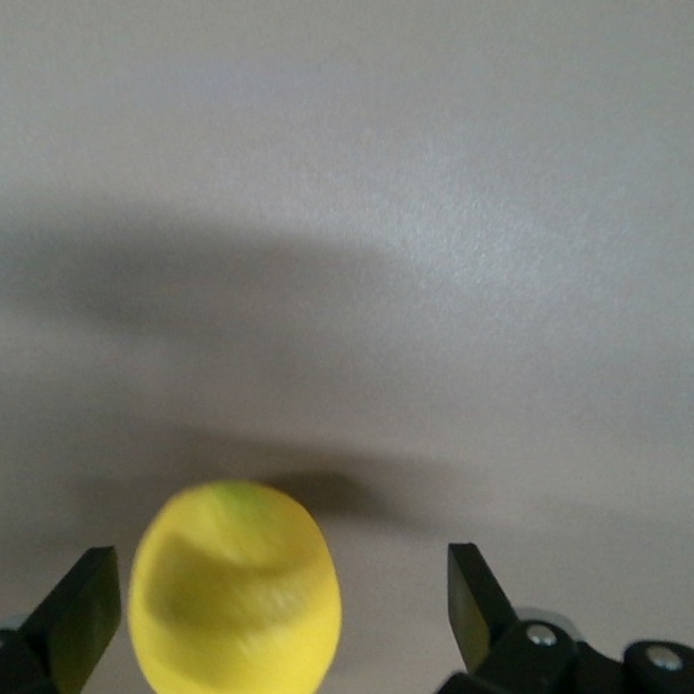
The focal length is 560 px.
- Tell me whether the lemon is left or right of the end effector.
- Left.
